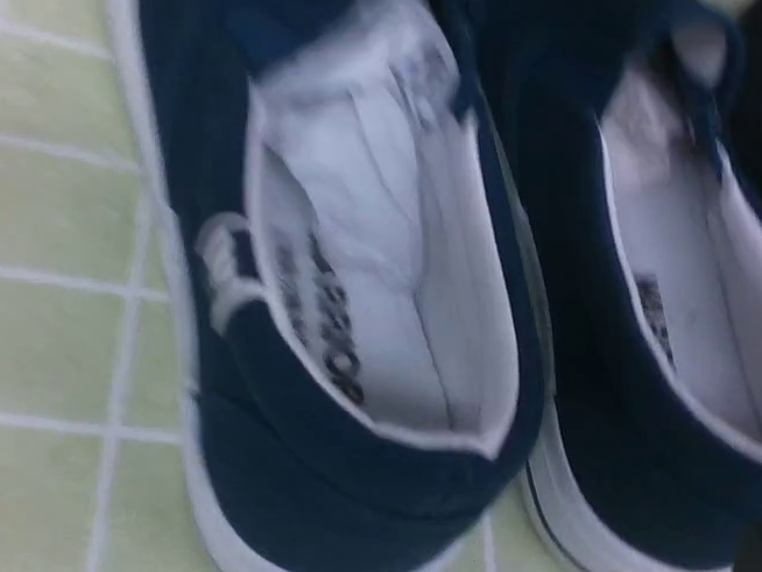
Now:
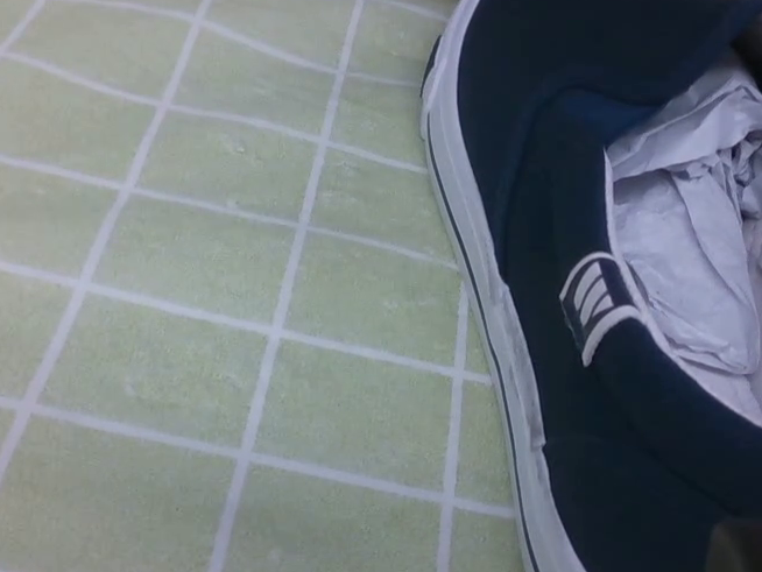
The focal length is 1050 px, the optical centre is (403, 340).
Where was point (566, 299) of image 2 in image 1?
[201, 256]
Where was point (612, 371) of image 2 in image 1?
[237, 348]
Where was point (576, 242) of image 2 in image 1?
[210, 195]
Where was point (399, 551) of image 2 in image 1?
[56, 493]
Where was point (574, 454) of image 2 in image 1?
[210, 410]
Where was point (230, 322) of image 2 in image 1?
out of view
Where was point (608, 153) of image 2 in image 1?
[261, 80]
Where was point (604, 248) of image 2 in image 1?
[238, 207]
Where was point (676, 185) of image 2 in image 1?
[353, 101]
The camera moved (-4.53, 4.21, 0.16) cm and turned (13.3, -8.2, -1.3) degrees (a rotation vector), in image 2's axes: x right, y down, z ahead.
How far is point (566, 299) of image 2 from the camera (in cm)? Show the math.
Match in image 1: (201, 256)
Lens distortion: small
Without the rotation = (201, 256) rotated by (-13.3, 8.2, 1.3) degrees = (352, 498)
Shift in x = 352 − 566 = -214 px
Pixels from centre = 352 − 403 = -51 px
Depth = (focal length × move right − pixels from centre × move ahead) / shift = (1050 × (-4.53) − (-51) × 0.16) / (-214) = (-4756.5 − (-8.16)) / (-214) = -4748.34 / (-214) = 22.2 cm
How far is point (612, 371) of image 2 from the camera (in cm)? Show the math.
Match in image 1: (237, 348)
Lens distortion: small
Without the rotation = (237, 348) rotated by (-13.3, 8.2, 1.3) degrees = (384, 593)
Shift in x = 384 − 612 = -228 px
Pixels from centre = 384 − 403 = -19 px
Depth = (focal length × move right − pixels from centre × move ahead) / shift = (1050 × (-4.53) − (-19) × 0.16) / (-228) = (-4756.5 − (-3.04)) / (-228) = -4753.46 / (-228) = 20.8 cm
